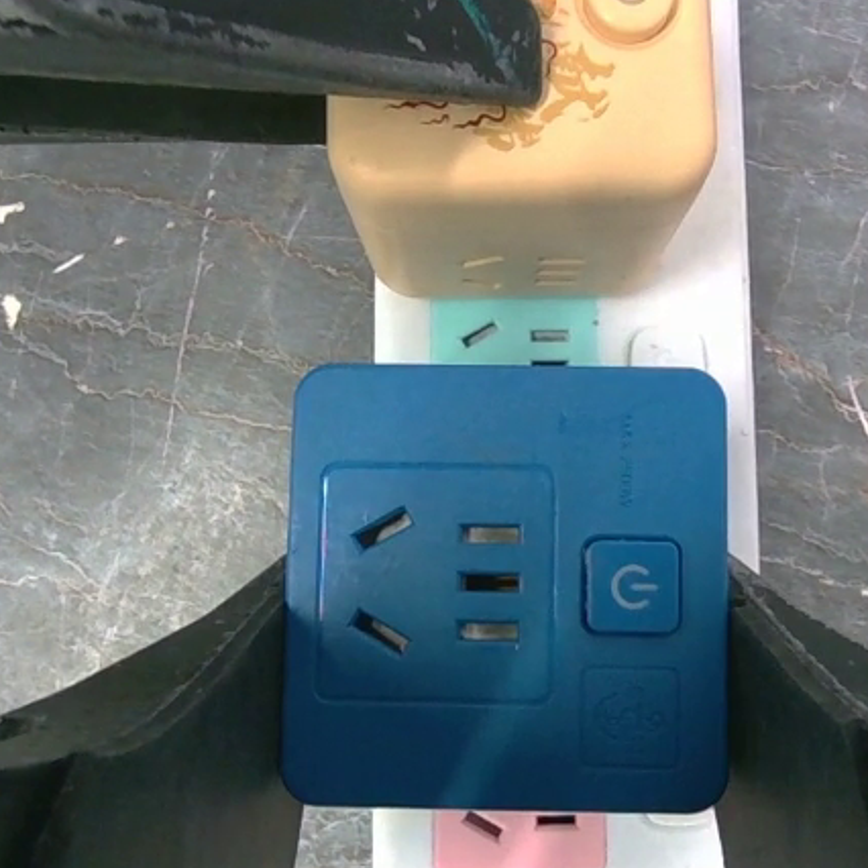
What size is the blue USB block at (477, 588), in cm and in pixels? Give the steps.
Physical span ≈ 5.8 cm
Endpoints: (285, 586), (726, 591)
Span in the image = sqrt((726 - 285)^2 + (591 - 586)^2) = 441 px
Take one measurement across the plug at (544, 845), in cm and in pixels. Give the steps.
Physical span ≈ 3.5 cm
Endpoints: (432, 845), (606, 845)
Span in the image = 606 - 432 = 174 px
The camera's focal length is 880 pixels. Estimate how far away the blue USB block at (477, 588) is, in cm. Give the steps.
Depth = focal length * physical span / span in the image = 880 * 5.8 / 441 = 11.6 cm
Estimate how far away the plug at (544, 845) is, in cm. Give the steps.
Depth = focal length * physical span / span in the image = 880 * 3.5 / 174 = 17.7 cm
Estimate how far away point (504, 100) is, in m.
0.12
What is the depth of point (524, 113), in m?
0.12
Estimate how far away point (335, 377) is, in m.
0.12
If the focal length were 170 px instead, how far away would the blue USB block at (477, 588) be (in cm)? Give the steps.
Depth = focal length * physical span / span in the image = 170 * 5.8 / 441 = 2.2 cm
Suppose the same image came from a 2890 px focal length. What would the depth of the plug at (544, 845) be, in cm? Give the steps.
Depth = focal length * physical span / span in the image = 2890 * 3.5 / 174 = 58.1 cm
